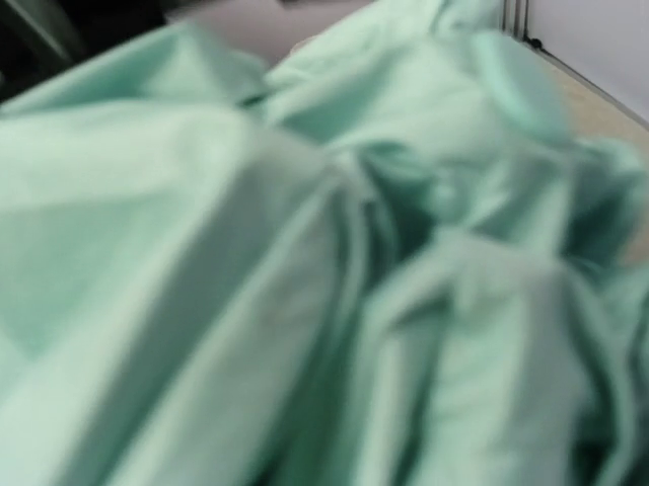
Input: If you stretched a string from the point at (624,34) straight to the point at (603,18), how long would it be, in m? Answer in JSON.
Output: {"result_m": 0.041}
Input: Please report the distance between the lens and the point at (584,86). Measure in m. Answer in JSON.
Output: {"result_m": 0.588}
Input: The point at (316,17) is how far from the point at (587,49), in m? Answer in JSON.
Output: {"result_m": 0.368}
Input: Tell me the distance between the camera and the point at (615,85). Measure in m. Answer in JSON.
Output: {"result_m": 0.574}
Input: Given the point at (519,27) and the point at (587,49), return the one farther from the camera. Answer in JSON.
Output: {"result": "point at (519,27)"}
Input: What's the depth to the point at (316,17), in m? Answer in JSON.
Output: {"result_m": 0.688}
